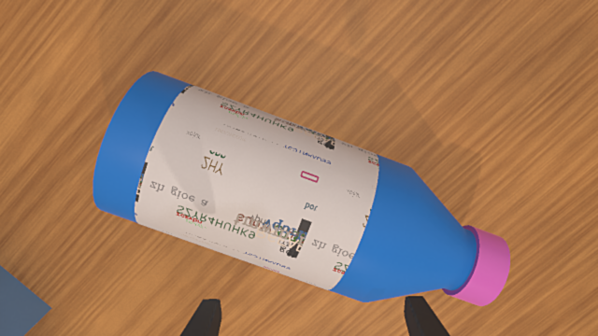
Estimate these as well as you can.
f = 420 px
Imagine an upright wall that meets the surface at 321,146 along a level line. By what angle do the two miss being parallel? 21°.
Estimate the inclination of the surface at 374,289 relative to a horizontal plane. 27°.
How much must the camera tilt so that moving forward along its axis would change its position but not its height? 75°.
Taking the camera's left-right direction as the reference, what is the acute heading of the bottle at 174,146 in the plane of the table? 20°.
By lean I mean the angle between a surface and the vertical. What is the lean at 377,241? 78°.
